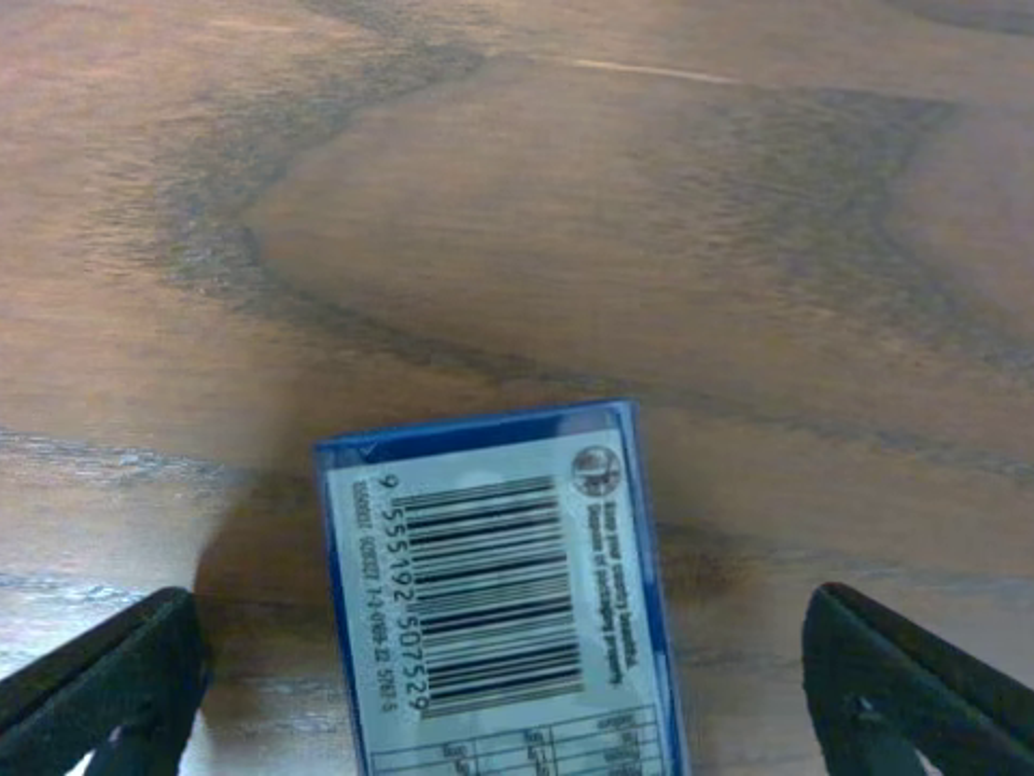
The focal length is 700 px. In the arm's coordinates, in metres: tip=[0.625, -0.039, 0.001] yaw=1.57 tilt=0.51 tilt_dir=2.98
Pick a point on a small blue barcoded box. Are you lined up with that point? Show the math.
Small blue barcoded box: pixel (500, 583)
Spot straight below the gripper: (489, 641)
Error right in the image ≈ 0.000 m
Error up in the image ≈ 0.011 m
Image right, in the arm's axes = (cos(yaw), sin(yaw)) = (cos(1.57), sin(1.57)) = (0.001, 1.000)
Image up, in the arm's axes = (-sin(yaw), cos(yaw)) = (-1.000, 0.001)
Move = error right × image right + error up × image up = 0.000 × (0.001, 1.000) + 0.011 × (-1.000, 0.001) = (-0.011, 0.000) m
New position = tip + move = (0.625, -0.039) + (-0.011, 0.000) = (0.614, -0.039) m
Distance to move = √((-0.011)² + 0.000²) = 0.011 m
Lined up (within 0.02 m)? 0.011 < 0.02, so yes
